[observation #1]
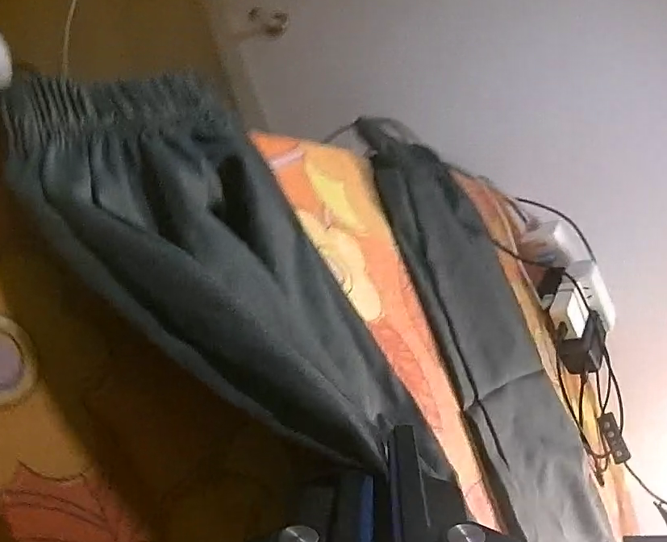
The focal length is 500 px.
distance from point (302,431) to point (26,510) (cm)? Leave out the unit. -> 6.8
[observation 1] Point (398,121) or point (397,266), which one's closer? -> point (397,266)
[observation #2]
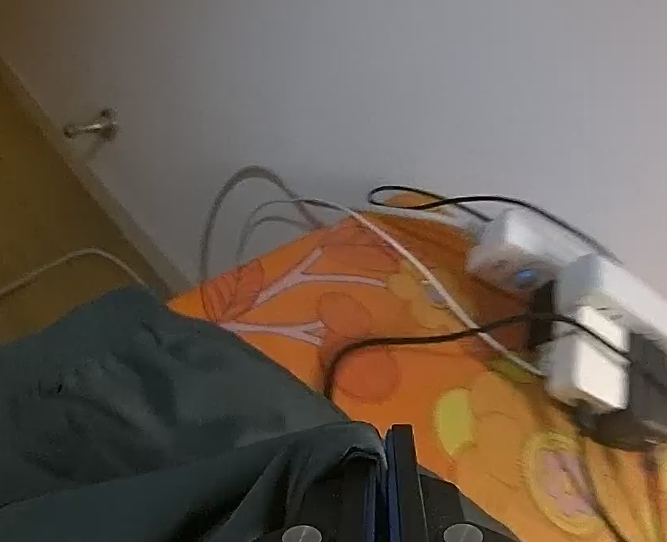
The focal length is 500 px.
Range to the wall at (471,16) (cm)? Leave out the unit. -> 32.5
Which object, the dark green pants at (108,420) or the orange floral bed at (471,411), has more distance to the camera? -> orange floral bed
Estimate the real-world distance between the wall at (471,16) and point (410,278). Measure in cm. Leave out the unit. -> 20.9
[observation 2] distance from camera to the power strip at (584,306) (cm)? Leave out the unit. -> 26.6
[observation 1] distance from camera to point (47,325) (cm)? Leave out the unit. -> 10.9
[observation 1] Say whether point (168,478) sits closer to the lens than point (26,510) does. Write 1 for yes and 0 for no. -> 0
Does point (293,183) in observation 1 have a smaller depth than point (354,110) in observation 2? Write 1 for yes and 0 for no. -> 1
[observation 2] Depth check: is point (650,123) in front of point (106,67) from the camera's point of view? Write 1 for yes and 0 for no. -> 1
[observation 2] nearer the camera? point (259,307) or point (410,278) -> point (259,307)
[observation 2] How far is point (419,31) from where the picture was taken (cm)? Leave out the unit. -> 35.2
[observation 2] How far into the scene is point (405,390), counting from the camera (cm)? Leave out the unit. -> 22.3
